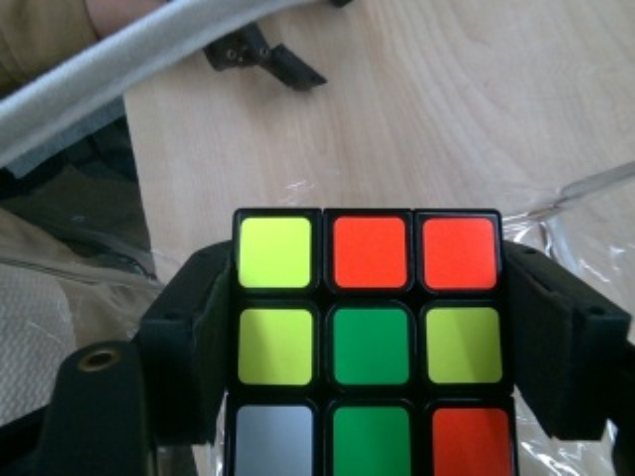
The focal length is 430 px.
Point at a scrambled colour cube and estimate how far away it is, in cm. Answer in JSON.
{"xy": [372, 338], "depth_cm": 8.6}
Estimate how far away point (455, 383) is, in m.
0.085
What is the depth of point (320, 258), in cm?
9.0
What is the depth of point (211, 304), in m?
0.075
